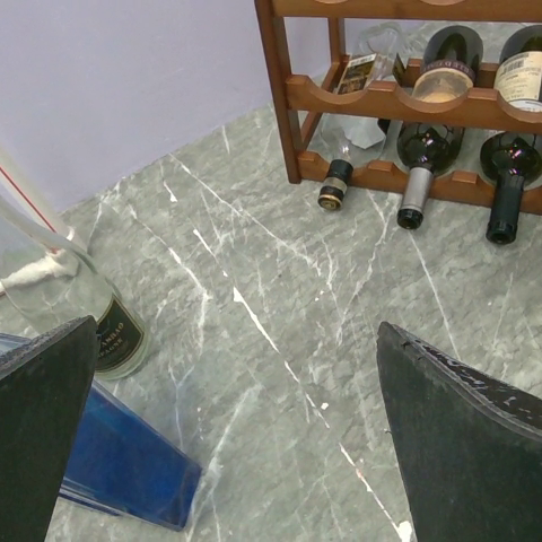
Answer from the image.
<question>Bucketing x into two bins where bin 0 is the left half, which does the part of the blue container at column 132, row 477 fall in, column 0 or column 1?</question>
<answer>Column 0</answer>
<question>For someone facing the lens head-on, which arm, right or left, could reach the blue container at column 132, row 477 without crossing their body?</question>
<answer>Right</answer>
